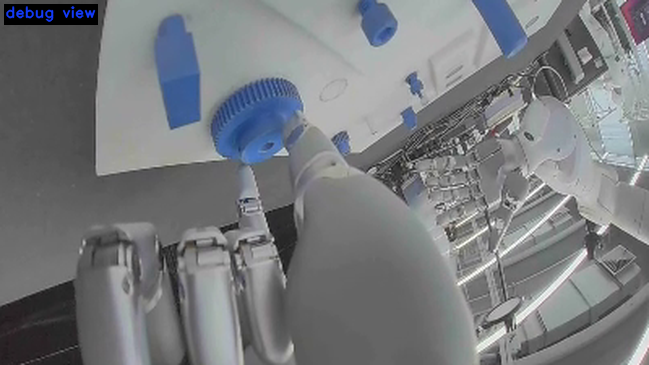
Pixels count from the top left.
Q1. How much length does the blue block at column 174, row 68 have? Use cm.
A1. Approximately 3.2 centimeters.

